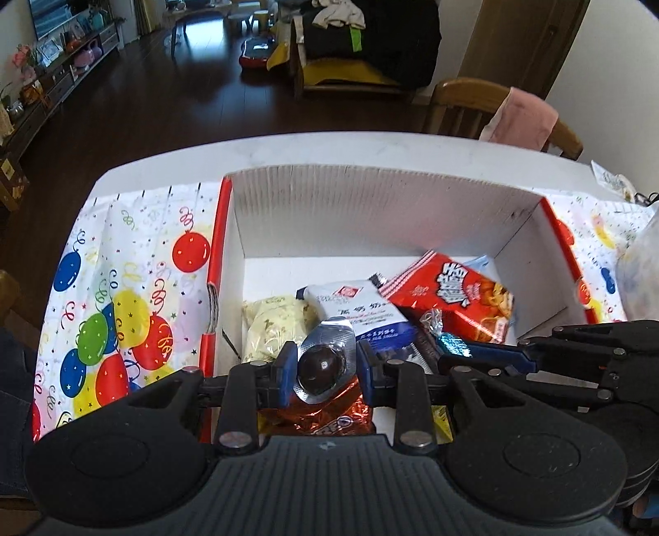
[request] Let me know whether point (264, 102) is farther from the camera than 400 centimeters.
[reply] No
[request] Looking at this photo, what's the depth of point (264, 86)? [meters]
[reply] 1.814 meters
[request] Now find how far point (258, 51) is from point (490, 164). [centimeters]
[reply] 231.2 centimeters
